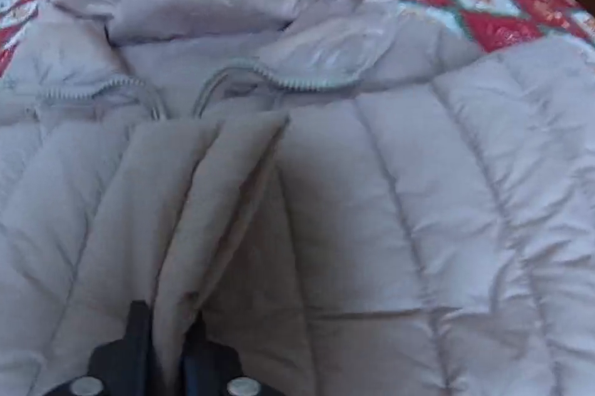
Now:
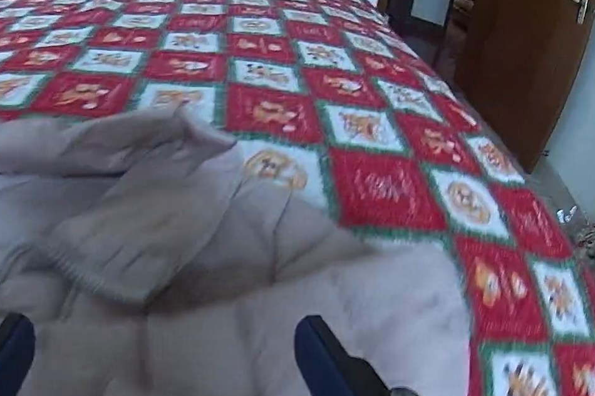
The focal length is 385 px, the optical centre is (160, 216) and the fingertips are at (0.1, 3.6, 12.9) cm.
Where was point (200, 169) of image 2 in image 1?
[364, 2]
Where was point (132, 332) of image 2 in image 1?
[351, 107]
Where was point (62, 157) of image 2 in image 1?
[242, 1]
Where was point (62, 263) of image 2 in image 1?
[267, 74]
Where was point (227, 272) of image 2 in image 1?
[405, 80]
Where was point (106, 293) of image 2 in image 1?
[316, 88]
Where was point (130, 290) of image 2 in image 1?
[338, 80]
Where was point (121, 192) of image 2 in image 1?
[300, 28]
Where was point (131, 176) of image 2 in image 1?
[302, 20]
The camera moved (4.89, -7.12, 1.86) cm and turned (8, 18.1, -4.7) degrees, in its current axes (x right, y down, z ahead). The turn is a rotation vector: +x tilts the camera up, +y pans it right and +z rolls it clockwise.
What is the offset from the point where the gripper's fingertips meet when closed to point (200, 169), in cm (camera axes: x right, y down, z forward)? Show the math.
In image 1: (364, 2)
Lens distortion: too large to triangulate
Depth ≈ 21.9 cm
Right of the camera = (x - centre x) * depth / focal length = (200 - 160) * 21.9 / 385 = 2.3 cm
Down from the camera = (y - centre y) * depth / focal length = (169 - 216) * 21.9 / 385 = -2.7 cm
From the fingertips = (right, down, depth) - fingertips = (2.3, -2.7, 21.9) - (0.1, 3.6, 12.9) = (2.2, -6.3, 9.0) cm
Would the fingertips close on that exact spot? no
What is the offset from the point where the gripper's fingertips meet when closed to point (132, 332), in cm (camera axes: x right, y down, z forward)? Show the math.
In image 1: (351, 107)
Lens distortion: too large to triangulate
Depth ≈ 16.3 cm
Right of the camera ≈ -1.2 cm
Down from the camera ≈ 5.1 cm
From the fingertips = (right, down, depth) - fingertips = (-1.2, 5.1, 16.3) - (0.1, 3.6, 12.9) = (-1.3, 1.5, 3.4) cm
Would the fingertips close on that exact spot? no
